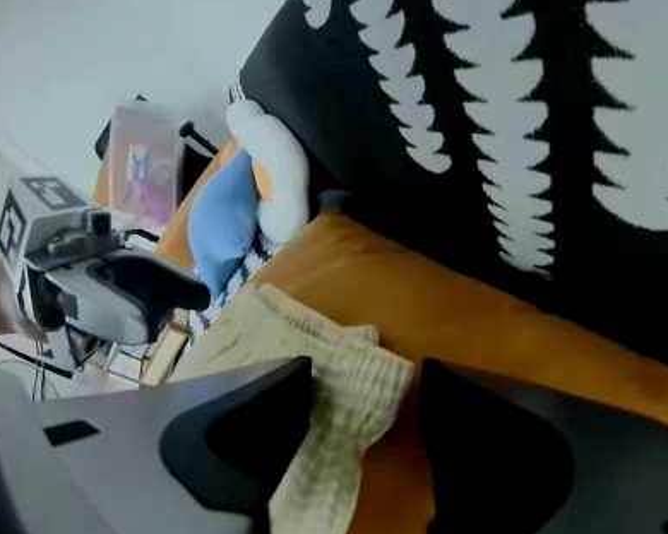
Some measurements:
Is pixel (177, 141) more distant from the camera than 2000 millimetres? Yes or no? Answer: no
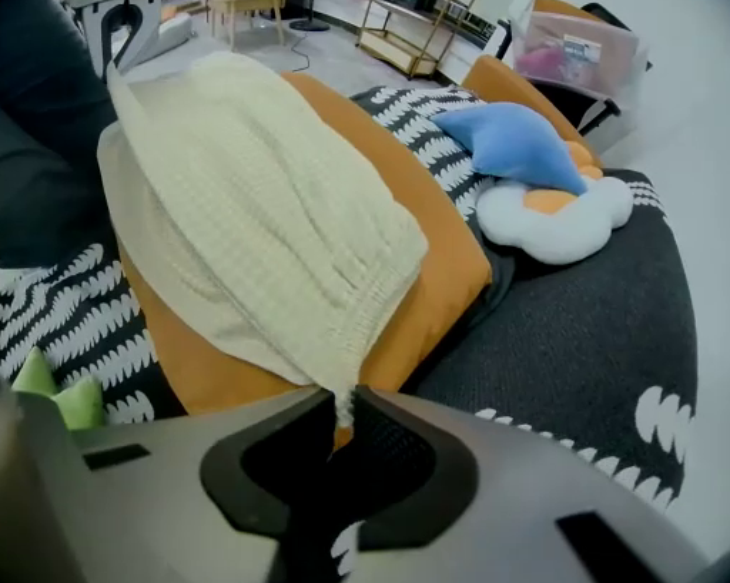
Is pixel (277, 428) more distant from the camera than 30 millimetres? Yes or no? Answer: yes
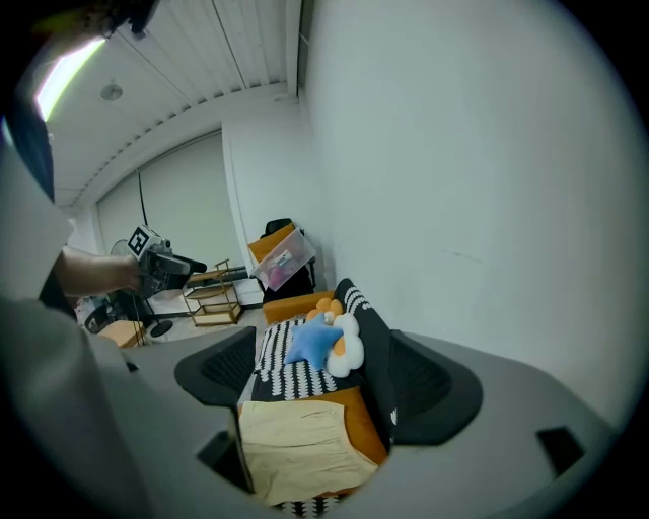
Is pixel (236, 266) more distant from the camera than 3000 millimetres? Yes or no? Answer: no
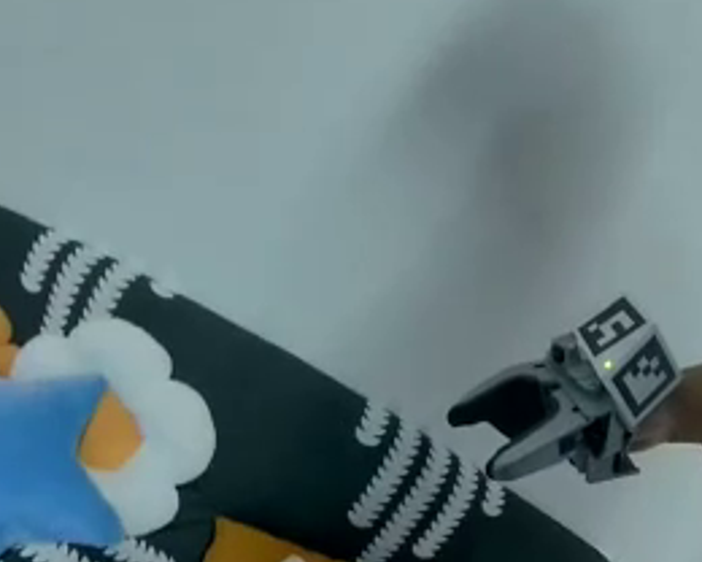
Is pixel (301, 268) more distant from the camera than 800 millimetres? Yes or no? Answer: no
